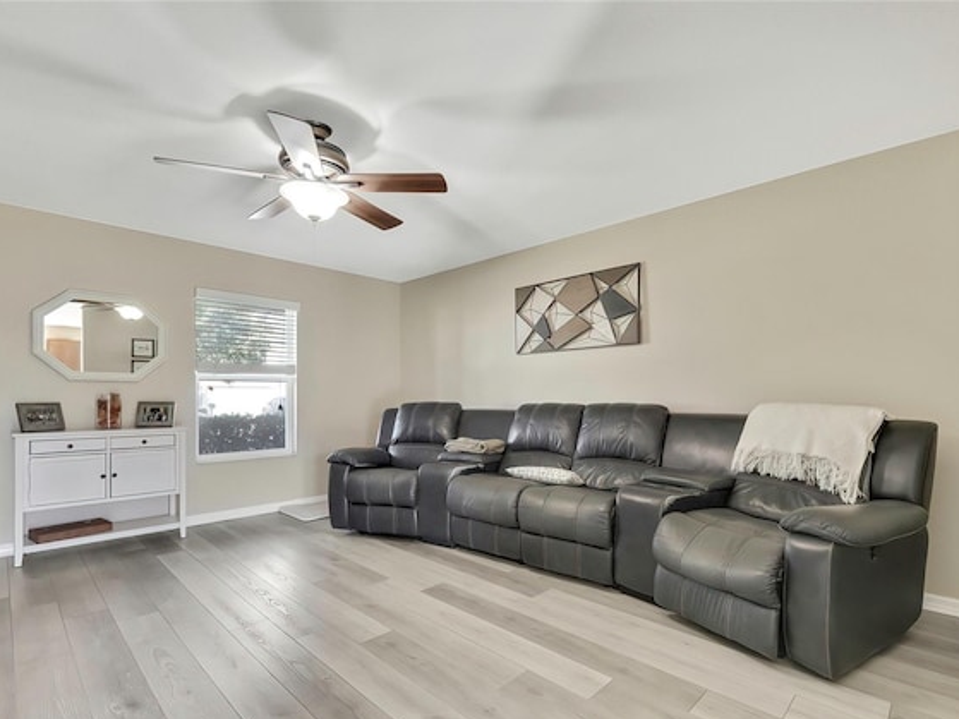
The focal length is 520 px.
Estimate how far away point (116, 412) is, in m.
3.932
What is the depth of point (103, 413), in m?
3.881
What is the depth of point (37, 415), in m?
3.607
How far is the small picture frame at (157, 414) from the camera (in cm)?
411.3
